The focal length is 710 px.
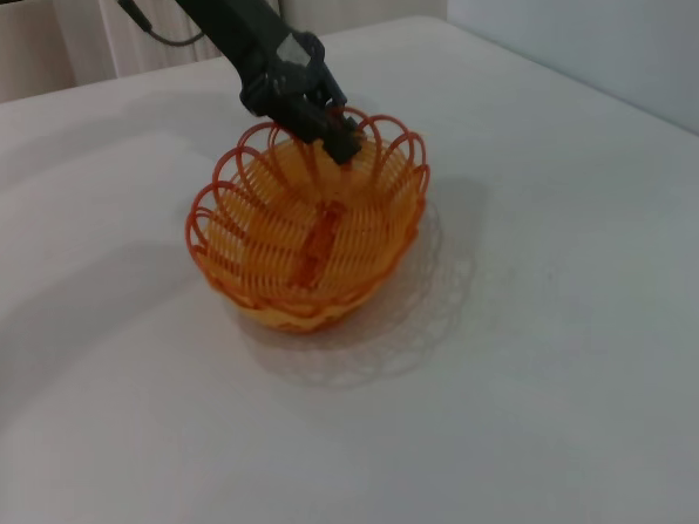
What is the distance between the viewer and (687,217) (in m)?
0.489

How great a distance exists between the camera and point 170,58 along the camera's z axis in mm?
1588

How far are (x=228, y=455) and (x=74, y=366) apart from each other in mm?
120

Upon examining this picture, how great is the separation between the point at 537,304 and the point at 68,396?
271mm

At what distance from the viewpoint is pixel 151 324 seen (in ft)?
1.423

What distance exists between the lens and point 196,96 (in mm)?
730

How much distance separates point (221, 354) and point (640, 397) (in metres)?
0.226

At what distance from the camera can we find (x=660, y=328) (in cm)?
39.9

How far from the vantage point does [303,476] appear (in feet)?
1.093

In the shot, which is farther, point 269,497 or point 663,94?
point 663,94

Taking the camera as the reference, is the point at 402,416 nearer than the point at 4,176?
Yes

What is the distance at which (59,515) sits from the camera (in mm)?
325

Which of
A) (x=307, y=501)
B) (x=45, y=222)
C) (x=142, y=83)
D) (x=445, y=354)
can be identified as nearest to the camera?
(x=307, y=501)

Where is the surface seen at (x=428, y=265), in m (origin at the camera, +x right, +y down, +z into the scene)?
(0.052, 0.002, 0.466)

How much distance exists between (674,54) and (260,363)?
17.00 inches

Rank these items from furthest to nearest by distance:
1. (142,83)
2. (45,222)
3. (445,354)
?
(142,83) → (45,222) → (445,354)

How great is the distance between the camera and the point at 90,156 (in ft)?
2.072

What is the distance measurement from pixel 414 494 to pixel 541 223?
24.4 cm

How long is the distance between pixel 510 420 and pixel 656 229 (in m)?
0.206

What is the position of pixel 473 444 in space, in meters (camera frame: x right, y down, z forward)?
(0.060, 0.088, 0.342)

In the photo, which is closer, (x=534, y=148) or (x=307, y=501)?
(x=307, y=501)

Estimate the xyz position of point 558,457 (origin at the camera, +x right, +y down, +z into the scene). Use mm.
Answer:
(98, 91, 333)

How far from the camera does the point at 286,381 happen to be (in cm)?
38.6
